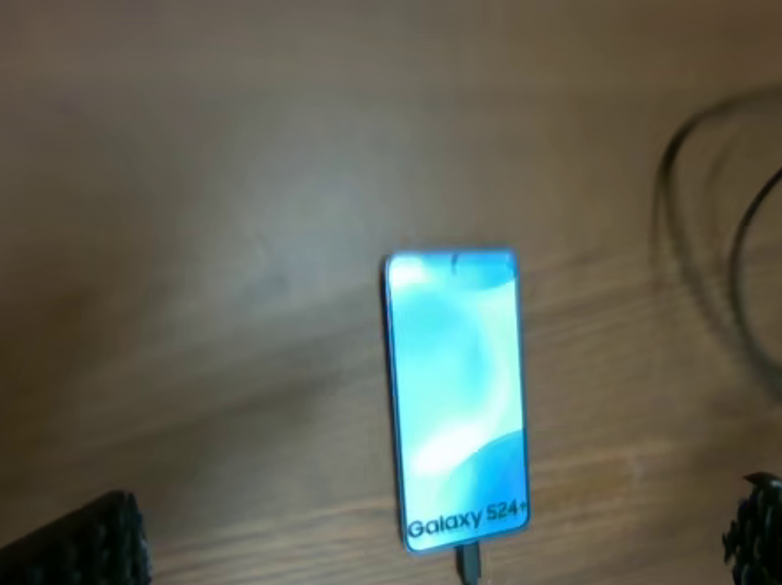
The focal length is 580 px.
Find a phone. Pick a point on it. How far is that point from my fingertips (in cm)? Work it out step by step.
Where the fingertips would meet: pixel (416, 522), depth ≈ 9.5 cm
Phone: pixel (450, 288), depth ≈ 30.3 cm
Ahead = object depth - fingertip depth = 30.3 - 9.5 = 20.8 cm
Right of the fingertips ≈ 1.5 cm
Down from the fingertips ≈ -5.0 cm
Straight-line distance = √(ahead² + right² + down²) = √(20.8² + 1.5² + (-5.0)²) = 21.4 cm
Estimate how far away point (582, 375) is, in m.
0.344
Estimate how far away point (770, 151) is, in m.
0.389
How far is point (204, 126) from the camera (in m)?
0.265
